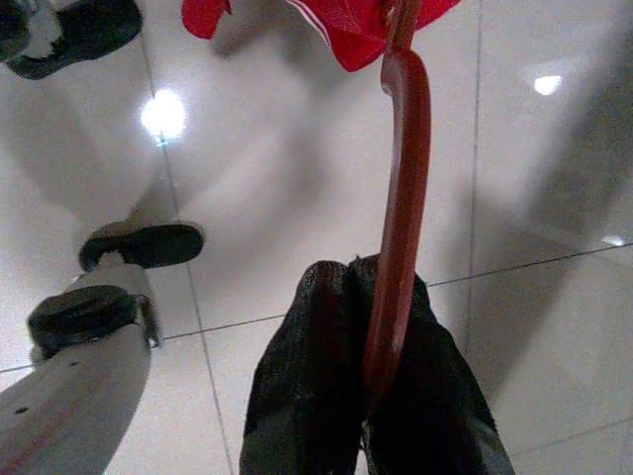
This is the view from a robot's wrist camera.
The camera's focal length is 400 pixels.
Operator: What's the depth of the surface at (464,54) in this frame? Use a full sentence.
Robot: The distance between the camera and the surface at (464,54) comes out to 0.678 m.
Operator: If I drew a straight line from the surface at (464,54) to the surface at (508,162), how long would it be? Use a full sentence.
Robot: The vector from the surface at (464,54) to the surface at (508,162) has a length of 0.230 m.
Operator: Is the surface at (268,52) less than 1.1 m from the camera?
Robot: Yes
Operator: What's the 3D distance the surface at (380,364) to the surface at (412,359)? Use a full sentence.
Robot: A string stretched from the surface at (380,364) to the surface at (412,359) would measure 0.006 m.
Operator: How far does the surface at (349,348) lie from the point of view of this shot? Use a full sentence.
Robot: In camera coordinates, the surface at (349,348) has a depth of 0.064 m.
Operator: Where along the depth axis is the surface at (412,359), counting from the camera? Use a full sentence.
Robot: The estimated depth of the surface at (412,359) from the camera is 0.063 m.
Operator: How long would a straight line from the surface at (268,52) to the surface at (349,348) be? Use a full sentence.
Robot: A string stretched from the surface at (268,52) to the surface at (349,348) would measure 0.599 m.
